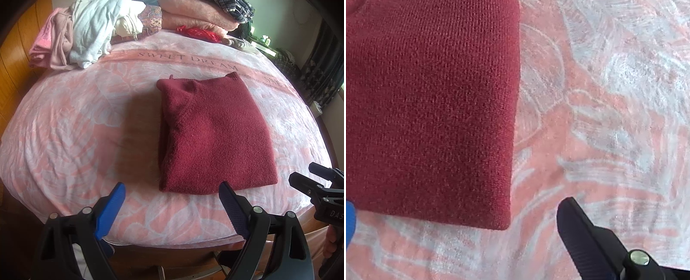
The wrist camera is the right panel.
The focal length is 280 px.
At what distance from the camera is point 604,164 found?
247 mm

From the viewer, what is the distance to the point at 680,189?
0.242 meters

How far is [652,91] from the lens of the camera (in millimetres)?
281

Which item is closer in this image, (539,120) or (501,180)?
(501,180)

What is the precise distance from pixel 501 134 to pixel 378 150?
0.095 metres

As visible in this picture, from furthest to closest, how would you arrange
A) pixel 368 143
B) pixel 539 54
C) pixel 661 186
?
1. pixel 539 54
2. pixel 661 186
3. pixel 368 143

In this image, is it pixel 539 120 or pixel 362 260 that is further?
pixel 539 120

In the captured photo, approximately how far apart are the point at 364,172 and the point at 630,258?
18.9cm

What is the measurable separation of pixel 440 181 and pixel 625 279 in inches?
5.83

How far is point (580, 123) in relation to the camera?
258 mm

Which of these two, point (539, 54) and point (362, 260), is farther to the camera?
point (539, 54)

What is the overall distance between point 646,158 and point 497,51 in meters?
0.174

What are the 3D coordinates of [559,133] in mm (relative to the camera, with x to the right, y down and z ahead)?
(39, -6, 253)

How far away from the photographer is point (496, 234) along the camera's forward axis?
21.4 centimetres

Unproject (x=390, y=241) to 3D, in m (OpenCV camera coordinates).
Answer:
(-0.103, 0.088, 0.201)

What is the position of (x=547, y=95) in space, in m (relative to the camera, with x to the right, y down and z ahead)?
(0.030, -0.043, 0.265)

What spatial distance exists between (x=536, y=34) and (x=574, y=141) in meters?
0.127

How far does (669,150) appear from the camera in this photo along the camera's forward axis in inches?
10.08

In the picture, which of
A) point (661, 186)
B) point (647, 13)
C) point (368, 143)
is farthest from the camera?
point (647, 13)

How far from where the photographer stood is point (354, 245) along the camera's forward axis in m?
0.195

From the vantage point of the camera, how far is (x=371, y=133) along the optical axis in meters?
0.191

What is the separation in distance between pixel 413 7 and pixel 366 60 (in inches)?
2.90

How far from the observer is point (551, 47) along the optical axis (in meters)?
0.287
